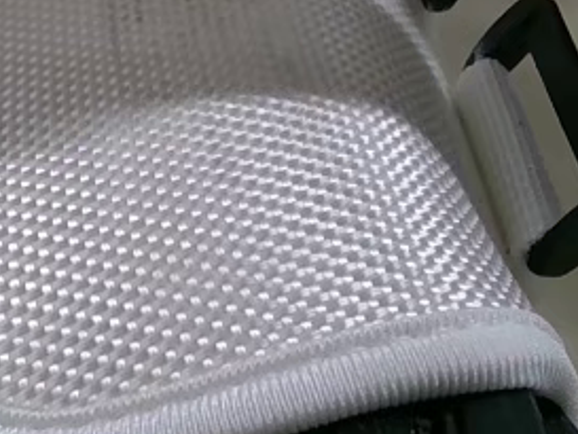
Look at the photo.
The camera's distance to pixel (98, 197) comes out to 8 centimeters.
From the look of it, pixel (284, 312) is 7 centimeters from the camera.
Of pixel (426, 125) and pixel (233, 432), the camera is farther from pixel (426, 125).
In this image, the depth of pixel (547, 411) is roughly 7 centimeters.
A straight line from pixel (547, 411) to pixel (426, 125) would be 3 centimeters long.
The depth of pixel (212, 208) is 8 centimeters.
